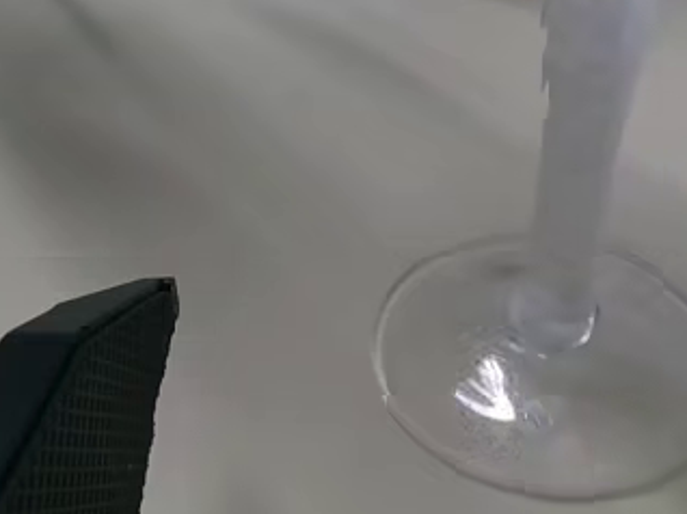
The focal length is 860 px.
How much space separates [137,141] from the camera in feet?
0.754

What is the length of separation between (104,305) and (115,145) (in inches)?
5.87

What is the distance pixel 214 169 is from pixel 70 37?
95 mm

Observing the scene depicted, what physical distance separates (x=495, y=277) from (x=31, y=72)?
162 mm

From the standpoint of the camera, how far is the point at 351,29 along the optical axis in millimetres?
279

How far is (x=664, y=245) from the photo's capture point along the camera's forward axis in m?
0.187

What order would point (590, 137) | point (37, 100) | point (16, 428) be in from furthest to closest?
1. point (37, 100)
2. point (590, 137)
3. point (16, 428)

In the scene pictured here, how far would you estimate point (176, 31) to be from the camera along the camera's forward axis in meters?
0.280

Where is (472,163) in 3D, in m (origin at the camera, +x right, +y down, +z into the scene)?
(0.033, -0.024, 0.217)

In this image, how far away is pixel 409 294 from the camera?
18.0 cm

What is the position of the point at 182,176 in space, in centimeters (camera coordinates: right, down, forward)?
(-4.0, -2.0, 21.7)

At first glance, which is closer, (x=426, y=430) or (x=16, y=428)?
(x=16, y=428)

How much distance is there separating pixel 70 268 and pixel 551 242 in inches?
4.14

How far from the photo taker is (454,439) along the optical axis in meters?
0.151

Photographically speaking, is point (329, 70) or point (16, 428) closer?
point (16, 428)

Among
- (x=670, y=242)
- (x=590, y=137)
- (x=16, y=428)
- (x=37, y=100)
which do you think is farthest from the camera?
(x=37, y=100)

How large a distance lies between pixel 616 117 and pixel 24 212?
0.144 meters

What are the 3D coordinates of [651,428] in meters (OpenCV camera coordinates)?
(0.055, 0.031, 0.152)

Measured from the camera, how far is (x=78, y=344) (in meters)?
0.076

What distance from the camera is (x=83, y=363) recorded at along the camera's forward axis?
0.075 metres

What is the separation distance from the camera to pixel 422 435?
152 mm

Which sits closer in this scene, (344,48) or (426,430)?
(426,430)
